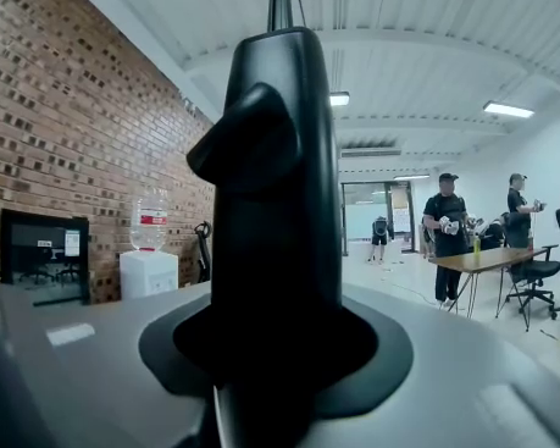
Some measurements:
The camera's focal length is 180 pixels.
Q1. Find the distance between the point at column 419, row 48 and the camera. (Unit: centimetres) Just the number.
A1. 89.1

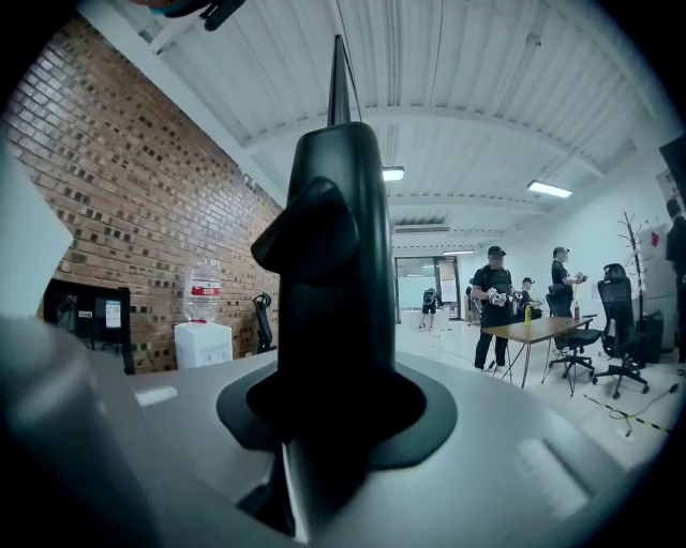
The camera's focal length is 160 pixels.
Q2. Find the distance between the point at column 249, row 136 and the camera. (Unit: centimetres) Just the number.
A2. 129.8

